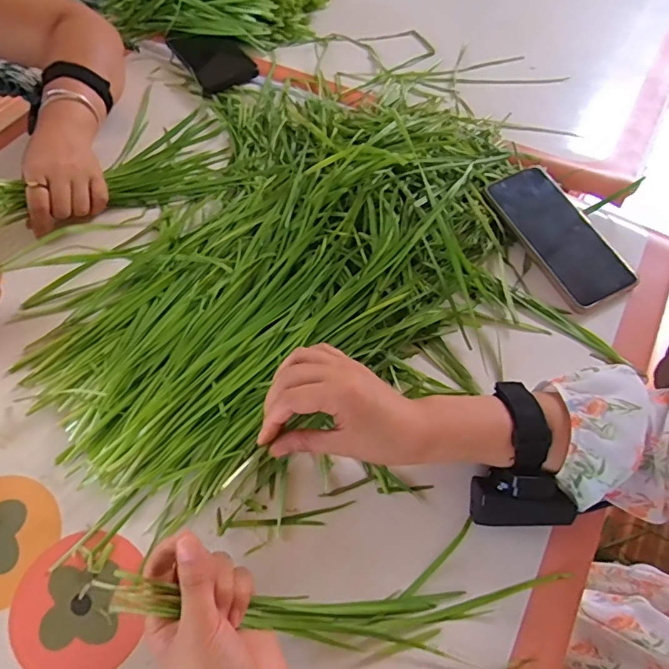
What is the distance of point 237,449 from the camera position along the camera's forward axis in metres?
0.401

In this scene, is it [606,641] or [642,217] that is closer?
[606,641]

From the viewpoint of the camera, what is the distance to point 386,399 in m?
0.347

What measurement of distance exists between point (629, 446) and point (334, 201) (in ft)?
1.067

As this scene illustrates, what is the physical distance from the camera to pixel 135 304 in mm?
474

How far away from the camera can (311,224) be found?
48.7 centimetres

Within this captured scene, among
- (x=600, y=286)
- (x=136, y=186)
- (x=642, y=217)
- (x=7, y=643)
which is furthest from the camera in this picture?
(x=642, y=217)

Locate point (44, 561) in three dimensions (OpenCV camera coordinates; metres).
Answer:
(-0.221, 0.172, 0.376)

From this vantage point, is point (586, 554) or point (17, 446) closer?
point (586, 554)

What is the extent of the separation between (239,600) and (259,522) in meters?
0.074

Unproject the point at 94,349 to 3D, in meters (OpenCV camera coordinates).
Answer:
(-0.218, 0.013, 0.450)

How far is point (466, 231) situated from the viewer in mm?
505

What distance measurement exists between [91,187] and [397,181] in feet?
1.097

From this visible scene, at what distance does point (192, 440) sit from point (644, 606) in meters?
0.434

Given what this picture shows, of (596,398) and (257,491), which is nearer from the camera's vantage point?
(596,398)

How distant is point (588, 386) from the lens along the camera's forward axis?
376mm

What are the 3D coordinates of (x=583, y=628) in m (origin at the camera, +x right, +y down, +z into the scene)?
(0.226, 0.267, 0.449)

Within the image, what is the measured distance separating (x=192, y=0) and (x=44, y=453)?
2.237 feet

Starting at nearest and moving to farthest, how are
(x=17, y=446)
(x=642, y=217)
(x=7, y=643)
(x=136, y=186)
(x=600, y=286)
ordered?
1. (x=7, y=643)
2. (x=17, y=446)
3. (x=600, y=286)
4. (x=136, y=186)
5. (x=642, y=217)

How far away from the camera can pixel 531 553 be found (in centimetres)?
36.9

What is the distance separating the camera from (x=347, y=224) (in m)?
0.482

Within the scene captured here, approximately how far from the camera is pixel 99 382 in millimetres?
426

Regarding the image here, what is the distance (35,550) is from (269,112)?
54.8 centimetres
